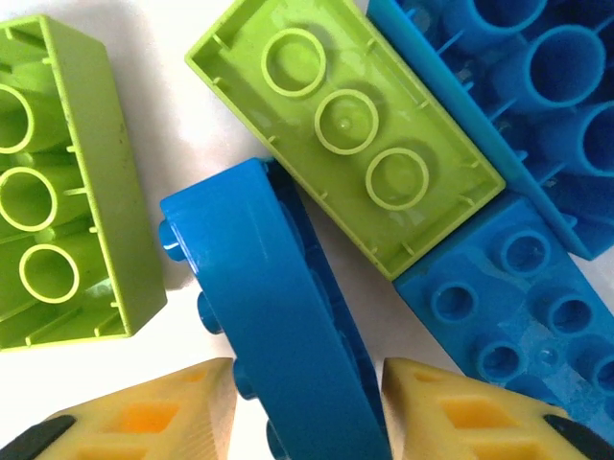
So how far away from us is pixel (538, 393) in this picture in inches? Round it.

3 inches

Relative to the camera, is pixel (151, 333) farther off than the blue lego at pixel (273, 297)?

yes

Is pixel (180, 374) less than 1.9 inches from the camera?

no

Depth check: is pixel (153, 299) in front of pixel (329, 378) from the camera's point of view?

no

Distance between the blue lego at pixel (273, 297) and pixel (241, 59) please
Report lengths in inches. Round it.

2 inches

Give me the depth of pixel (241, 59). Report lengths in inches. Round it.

3 inches

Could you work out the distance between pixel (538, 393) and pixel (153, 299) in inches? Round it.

4 inches

